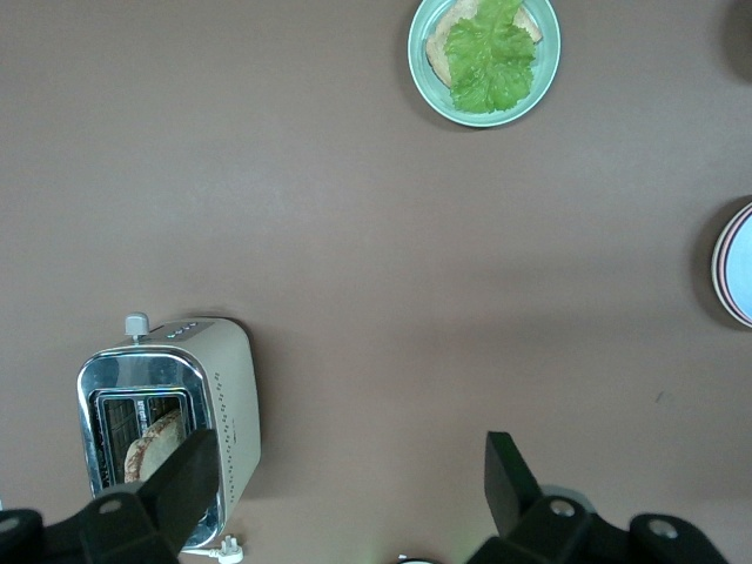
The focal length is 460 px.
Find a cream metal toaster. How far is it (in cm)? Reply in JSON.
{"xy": [186, 370], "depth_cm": 50.2}
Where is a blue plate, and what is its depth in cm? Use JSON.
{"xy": [431, 88], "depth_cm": 60.3}
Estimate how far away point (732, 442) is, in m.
0.681
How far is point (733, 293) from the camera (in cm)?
61.6
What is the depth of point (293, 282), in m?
0.661
